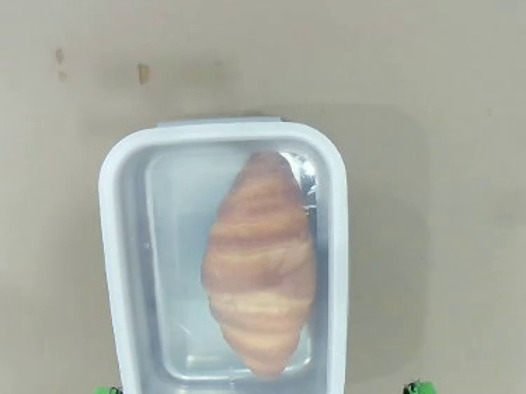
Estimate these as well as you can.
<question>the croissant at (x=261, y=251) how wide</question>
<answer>Around 6.7 cm across.</answer>
